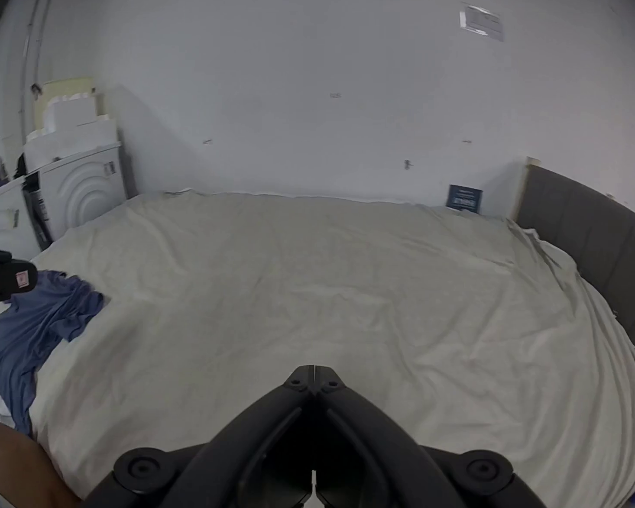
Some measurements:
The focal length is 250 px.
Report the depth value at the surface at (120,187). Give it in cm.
111.9
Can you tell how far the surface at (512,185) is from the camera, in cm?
94.0
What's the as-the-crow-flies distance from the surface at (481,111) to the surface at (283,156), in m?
0.948
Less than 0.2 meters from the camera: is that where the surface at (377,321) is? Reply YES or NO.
NO
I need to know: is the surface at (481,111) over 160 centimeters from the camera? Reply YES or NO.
NO
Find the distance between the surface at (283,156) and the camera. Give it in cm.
108.7
